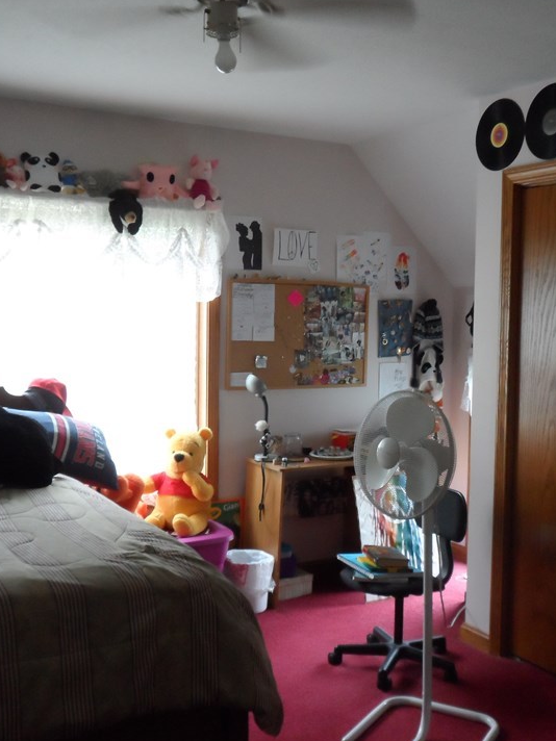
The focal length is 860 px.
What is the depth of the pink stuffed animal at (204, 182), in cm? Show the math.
Edges: (197, 156), (199, 208)
True span ≈ 26.2 cm
Span in pixels = √((199 - 197)² + (208 - 156)²) = 52 px
Depth = focal length · true span / span in pixels = 860 · 26.2 / 52 = 433.3 cm
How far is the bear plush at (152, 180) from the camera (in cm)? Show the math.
Edges: (124, 184), (186, 189)
True span ≈ 30.7 cm
Span in pixels = √((186 - 124)² + (189 - 184)²) = 62 px
Depth = focal length · true span / span in pixels = 860 · 30.7 / 62 = 425.8 cm
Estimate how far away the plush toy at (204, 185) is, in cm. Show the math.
Edges: (197, 156), (199, 209)
True span ≈ 26.3 cm
Span in pixels = √((199 - 197)² + (209 - 156)²) = 53 px
Depth = focal length · true span / span in pixels = 860 · 26.3 / 53 = 426.8 cm
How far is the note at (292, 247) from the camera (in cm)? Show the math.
Edges: (272, 250), (319, 250)
True span ≈ 25.6 cm
Span in pixels = 319 - 272 = 47 px
Depth = focal length · true span / span in pixels = 860 · 25.6 / 47 = 468.4 cm
